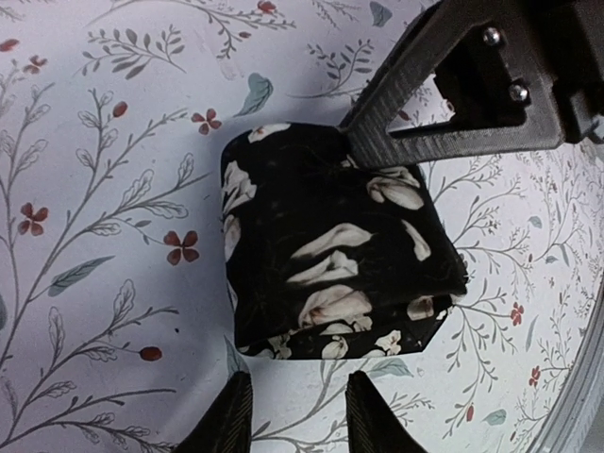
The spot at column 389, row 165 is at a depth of 10.3 cm.
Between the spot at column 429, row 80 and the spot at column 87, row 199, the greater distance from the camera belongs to the spot at column 429, row 80.
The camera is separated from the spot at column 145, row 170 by 11.6 cm.
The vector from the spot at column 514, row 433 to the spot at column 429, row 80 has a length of 26.6 cm.
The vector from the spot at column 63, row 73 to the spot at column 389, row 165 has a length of 14.5 cm.
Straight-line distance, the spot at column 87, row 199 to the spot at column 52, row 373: 6.8 cm.
